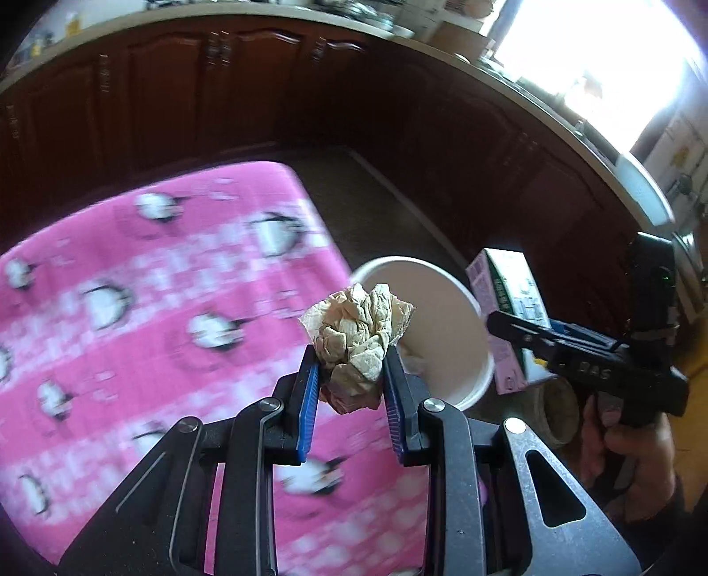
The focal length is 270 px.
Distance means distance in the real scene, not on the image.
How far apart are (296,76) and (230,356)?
46.85 inches

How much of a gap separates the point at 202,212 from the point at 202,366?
0.150 meters

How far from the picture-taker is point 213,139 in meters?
0.931

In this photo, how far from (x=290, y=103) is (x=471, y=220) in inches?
38.03

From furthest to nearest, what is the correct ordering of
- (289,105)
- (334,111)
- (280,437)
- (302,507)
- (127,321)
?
(334,111), (289,105), (127,321), (302,507), (280,437)

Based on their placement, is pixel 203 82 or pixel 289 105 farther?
pixel 289 105

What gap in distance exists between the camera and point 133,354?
176 mm

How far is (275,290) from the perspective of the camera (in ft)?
0.825

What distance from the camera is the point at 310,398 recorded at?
0.274 ft

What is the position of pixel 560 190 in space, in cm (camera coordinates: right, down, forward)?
(75.1, -35.1, 71.2)

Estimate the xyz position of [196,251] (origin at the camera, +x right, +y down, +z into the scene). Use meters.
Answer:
(-0.148, -0.036, 0.233)

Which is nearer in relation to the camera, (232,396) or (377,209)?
(232,396)

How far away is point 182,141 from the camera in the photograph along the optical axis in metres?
0.832

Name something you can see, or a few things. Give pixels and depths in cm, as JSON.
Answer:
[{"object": "carton", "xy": [509, 306], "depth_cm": 18.7}, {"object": "pink penguin cloth", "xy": [133, 332], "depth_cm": 18.5}, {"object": "white trash bin", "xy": [447, 310], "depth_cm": 50.3}, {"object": "crumpled beige paper ball", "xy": [359, 337], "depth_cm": 11.3}]

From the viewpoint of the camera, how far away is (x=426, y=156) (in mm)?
1123

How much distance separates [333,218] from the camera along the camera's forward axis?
117.0 cm

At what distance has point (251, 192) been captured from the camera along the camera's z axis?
0.876 ft

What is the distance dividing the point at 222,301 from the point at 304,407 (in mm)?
185
